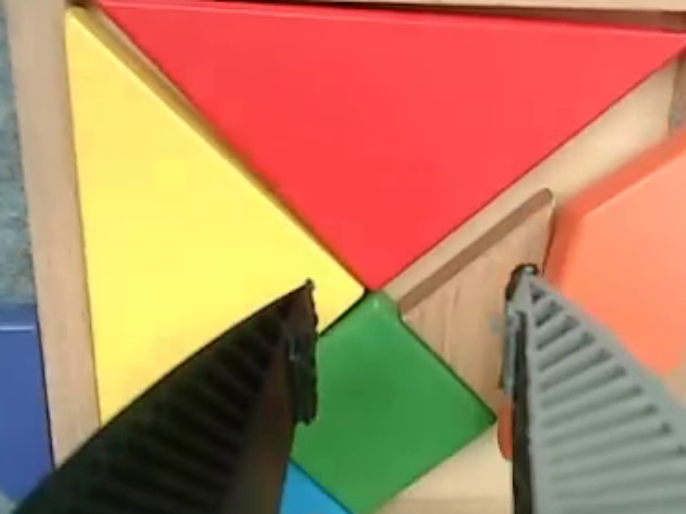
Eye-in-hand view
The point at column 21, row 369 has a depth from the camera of 157 mm.
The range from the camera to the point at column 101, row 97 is 136 mm.
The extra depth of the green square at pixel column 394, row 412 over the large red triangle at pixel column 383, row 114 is 22 mm.
